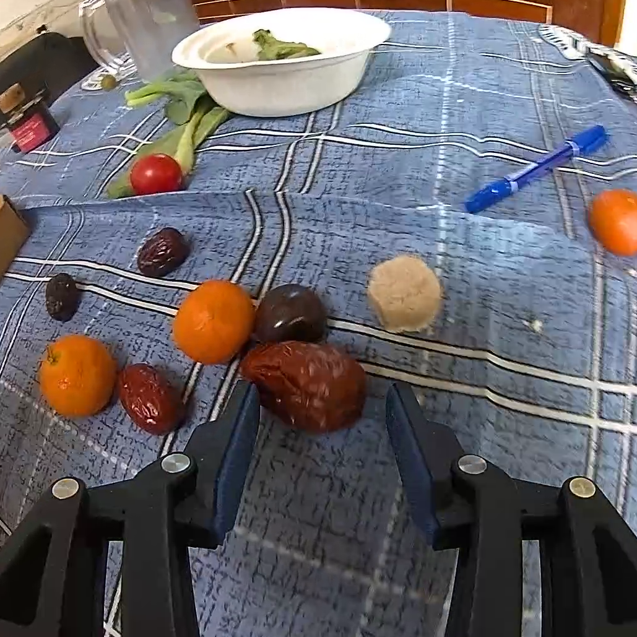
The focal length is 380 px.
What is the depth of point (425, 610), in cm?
8.3
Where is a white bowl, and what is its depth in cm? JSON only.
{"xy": [248, 86], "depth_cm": 20.6}
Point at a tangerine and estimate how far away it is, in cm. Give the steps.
Pixel: (213, 321)
Edges: (187, 355), (241, 287)
Size in the image = √((241 − 187)² + (355 − 287)²) = 87 px
True size ≈ 3.2 cm
Distance = focal length × true size ÷ size in the image = 380 × 3.2 ÷ 87 = 14.0 cm
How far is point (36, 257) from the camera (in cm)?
21.5
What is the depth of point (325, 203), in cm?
16.3
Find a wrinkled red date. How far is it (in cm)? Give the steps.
Pixel: (310, 385)
Edges: (251, 381), (365, 393)
Size in the image = √((365 − 251)² + (393 − 381)²) = 115 px
True size ≈ 3.7 cm
Distance = focal length × true size ÷ size in the image = 380 × 3.7 ÷ 115 = 12.2 cm
